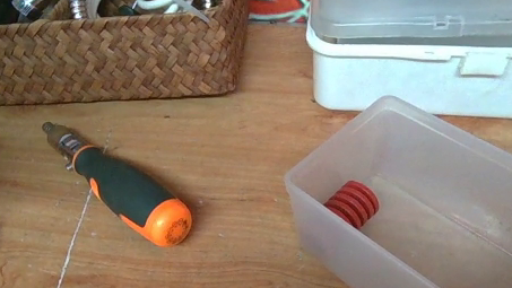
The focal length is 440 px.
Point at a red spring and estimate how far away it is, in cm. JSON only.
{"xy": [356, 203], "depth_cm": 29.4}
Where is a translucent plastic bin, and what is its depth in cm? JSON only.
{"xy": [476, 230], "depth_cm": 30.4}
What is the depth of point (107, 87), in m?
0.403
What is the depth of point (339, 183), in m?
0.308
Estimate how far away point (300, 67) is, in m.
0.447
